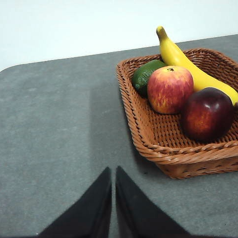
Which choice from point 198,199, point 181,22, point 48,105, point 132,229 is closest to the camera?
point 132,229

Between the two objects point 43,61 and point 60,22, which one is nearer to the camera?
point 60,22

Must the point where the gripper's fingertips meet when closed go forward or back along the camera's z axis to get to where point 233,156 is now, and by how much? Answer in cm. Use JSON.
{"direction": "forward", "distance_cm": 8.7}

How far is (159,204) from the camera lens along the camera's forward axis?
0.238 m

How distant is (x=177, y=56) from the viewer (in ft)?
1.315

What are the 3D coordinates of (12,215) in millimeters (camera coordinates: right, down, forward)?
(-115, 105, 242)

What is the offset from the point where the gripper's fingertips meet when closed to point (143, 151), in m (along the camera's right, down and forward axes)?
(0.026, 0.002, 0.096)

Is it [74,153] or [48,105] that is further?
[48,105]

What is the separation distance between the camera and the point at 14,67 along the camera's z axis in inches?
27.19

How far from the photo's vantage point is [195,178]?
0.262 meters

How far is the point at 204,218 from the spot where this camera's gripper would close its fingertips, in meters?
0.145

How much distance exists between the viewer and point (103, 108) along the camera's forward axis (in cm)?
41.8

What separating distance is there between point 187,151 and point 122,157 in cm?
11.1

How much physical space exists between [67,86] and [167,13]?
15.19 inches

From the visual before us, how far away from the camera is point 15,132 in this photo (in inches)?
14.89

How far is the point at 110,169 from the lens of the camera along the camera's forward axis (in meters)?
0.287

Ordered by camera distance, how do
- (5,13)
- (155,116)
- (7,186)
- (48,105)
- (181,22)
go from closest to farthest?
(7,186)
(155,116)
(48,105)
(5,13)
(181,22)

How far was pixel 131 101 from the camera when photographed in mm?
301

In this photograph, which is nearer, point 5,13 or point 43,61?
point 5,13

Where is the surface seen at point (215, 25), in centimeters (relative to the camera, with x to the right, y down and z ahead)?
(29.8, -29.1, 71.2)

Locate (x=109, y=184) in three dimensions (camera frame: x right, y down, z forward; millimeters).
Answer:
(-4, 30, 102)

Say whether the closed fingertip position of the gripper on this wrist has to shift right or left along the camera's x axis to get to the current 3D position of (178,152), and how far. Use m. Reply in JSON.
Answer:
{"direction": "right", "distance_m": 0.057}

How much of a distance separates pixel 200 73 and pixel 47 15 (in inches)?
18.77

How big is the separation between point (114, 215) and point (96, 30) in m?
0.575

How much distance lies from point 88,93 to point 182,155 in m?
0.308

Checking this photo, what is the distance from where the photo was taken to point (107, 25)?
66.8 cm

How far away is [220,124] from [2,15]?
2.089 feet
